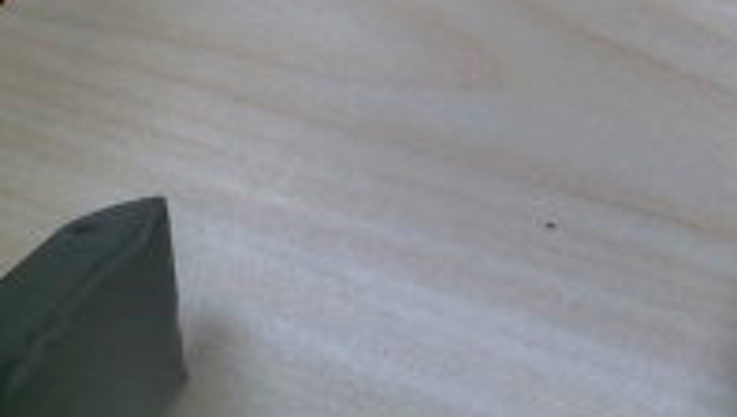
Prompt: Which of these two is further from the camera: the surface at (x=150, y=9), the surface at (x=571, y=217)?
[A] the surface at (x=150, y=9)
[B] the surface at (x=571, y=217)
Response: A

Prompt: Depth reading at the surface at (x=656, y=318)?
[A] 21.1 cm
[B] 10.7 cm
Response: B

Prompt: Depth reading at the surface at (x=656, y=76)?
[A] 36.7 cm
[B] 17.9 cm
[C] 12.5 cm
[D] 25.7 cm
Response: C

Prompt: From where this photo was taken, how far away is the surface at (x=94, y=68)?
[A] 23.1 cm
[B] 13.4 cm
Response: B

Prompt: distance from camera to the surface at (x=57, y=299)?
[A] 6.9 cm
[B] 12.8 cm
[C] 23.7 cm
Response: A

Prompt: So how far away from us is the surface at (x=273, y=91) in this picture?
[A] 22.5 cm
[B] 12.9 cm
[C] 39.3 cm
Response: B

